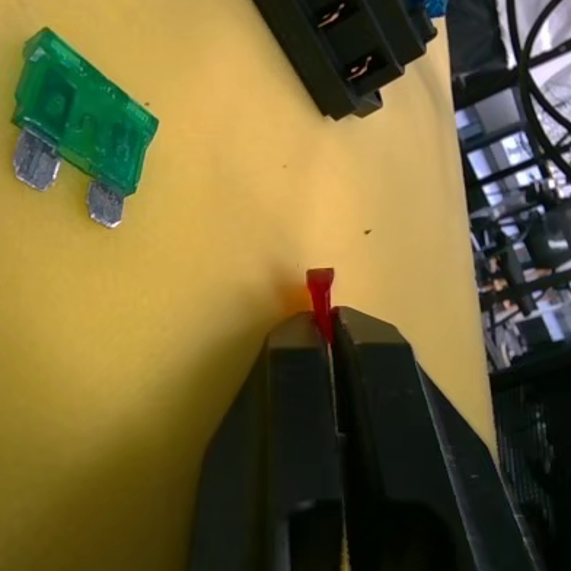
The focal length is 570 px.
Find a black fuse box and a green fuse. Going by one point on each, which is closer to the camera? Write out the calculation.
Black fuse box: at (343, 8), depth ≈ 13.7 cm
Green fuse: at (73, 117), depth ≈ 7.6 cm
Depths: 7.6 < 13.7
Closer to the camera: green fuse
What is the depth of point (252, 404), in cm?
7.6
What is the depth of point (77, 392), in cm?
6.6
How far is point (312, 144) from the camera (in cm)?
14.0
